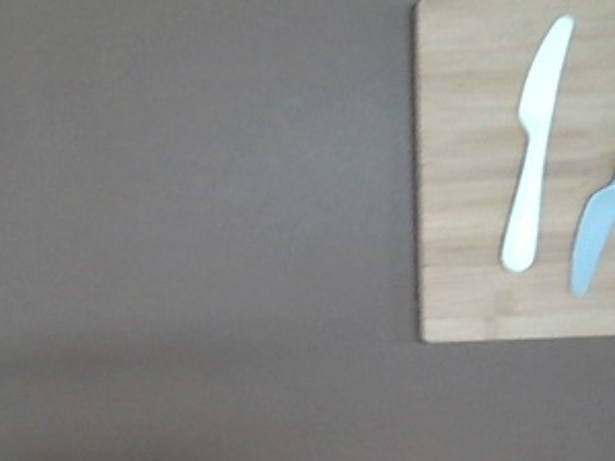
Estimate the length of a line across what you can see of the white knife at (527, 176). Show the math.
Actual size ≈ 16.8 cm
Endpoints: (512, 270), (552, 25)
Apparent size = √((552 - 512)² + (270 - 25)²) = 248 px
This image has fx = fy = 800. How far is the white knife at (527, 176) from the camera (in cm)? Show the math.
Depth = focal length × actual size / apparent size = 800 × 16.8 / 248 = 54.2 cm
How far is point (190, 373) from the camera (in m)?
0.595
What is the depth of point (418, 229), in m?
0.569
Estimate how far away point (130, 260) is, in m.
0.585
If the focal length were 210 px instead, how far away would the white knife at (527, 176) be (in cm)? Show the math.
Depth = focal length × actual size / apparent size = 210 × 16.8 / 248 = 14.2 cm
